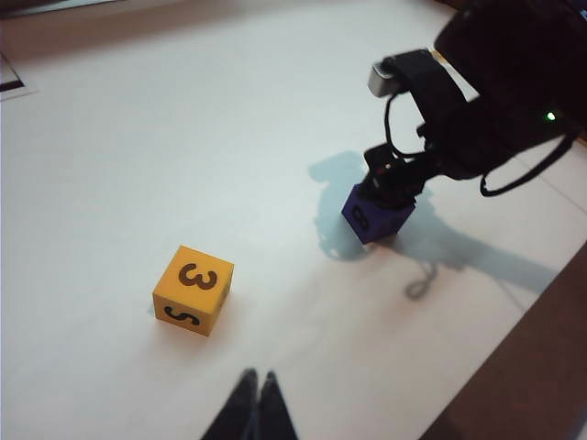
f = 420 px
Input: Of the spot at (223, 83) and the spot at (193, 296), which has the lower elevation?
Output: The spot at (223, 83).
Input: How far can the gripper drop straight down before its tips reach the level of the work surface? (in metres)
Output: 0.28 meters.
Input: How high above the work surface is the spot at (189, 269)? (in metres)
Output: 0.05 meters.
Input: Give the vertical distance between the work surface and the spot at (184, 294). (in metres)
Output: 0.05 meters.
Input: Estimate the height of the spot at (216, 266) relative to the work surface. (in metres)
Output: 0.05 meters.
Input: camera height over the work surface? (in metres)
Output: 0.37 meters.
